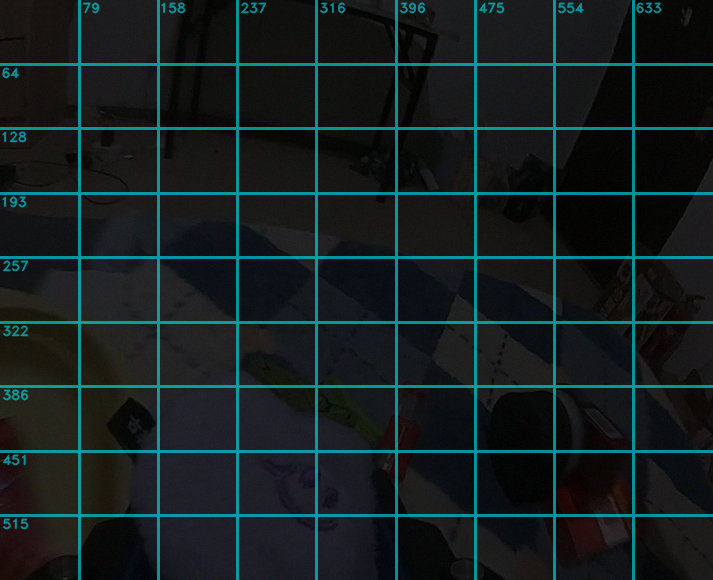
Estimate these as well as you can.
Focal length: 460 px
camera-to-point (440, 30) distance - 137.4 cm.
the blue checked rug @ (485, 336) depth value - 42.8 cm.
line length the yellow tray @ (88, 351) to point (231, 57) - 186.4 cm.
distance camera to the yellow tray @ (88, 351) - 24.8 cm.
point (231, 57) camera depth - 176.0 cm.
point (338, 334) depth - 36.7 cm.
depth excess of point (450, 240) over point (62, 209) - 59.1 cm.
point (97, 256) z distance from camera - 34.5 cm.
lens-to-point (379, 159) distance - 197.4 cm.
